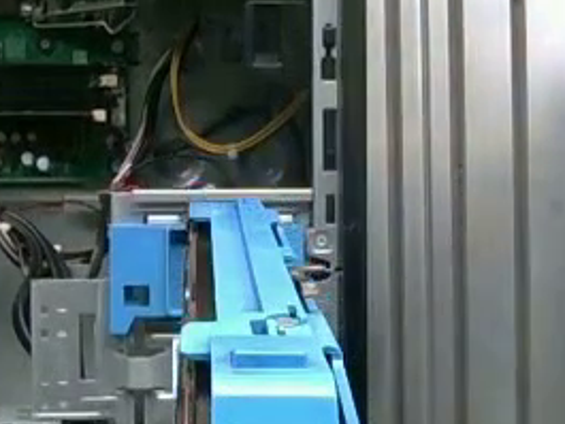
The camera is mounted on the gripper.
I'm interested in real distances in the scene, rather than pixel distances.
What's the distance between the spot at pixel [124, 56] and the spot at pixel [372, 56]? 15.6 centimetres
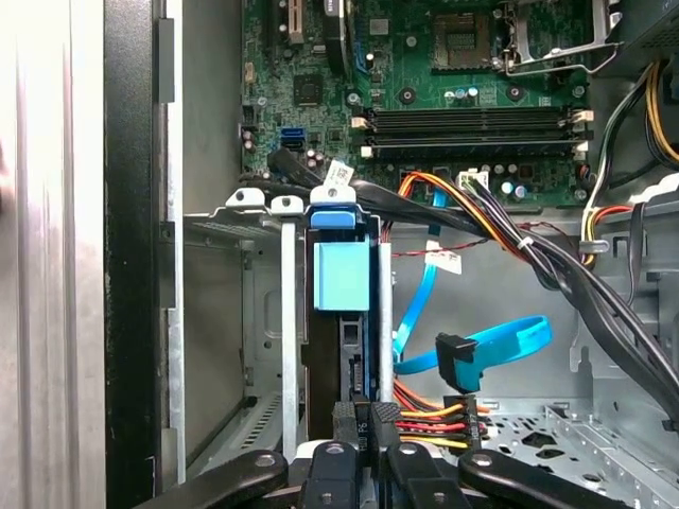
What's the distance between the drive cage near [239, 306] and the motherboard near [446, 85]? 21.8 centimetres
